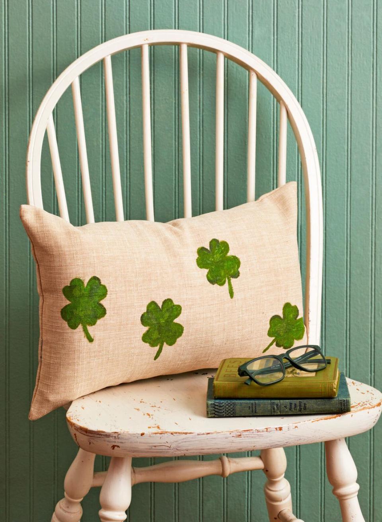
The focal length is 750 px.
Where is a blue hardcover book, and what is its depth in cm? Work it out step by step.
Pixel: (277, 404)
Opposite edges: (207, 407), (349, 401)
Size in the image = √((349 − 207)² + (407 − 401)²) = 142 px
True size ≈ 18.8 cm
Distance = focal length × true size / size in the image = 750 × 18.8 / 142 = 99.3 cm
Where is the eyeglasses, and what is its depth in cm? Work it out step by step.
Pixel: (278, 367)
Opposite edges: (239, 374), (329, 359)
Size in the image = √((329 − 239)² + (374 − 359)²) = 91 px
True size ≈ 12.5 cm
Distance = focal length × true size / size in the image = 750 × 12.5 / 91 = 103.0 cm
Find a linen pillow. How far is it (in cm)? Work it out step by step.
Pixel: (162, 295)
Opposite edges: (41, 324), (298, 259)
Size in the image = √((298 − 41)² + (324 − 259)²) = 265 px
True size ≈ 38.7 cm
Distance = focal length × true size / size in the image = 750 × 38.7 / 265 = 109.5 cm
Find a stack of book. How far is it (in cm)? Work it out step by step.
Pixel: (277, 393)
Opposite edges: (207, 393), (347, 391)
Size in the image = √((347 − 207)² + (393 − 391)²) = 140 px
True size ≈ 18.4 cm
Distance = focal length × true size / size in the image = 750 × 18.4 / 140 = 98.6 cm
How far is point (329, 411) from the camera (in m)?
0.98
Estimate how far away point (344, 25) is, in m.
1.41
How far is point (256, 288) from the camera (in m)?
1.15
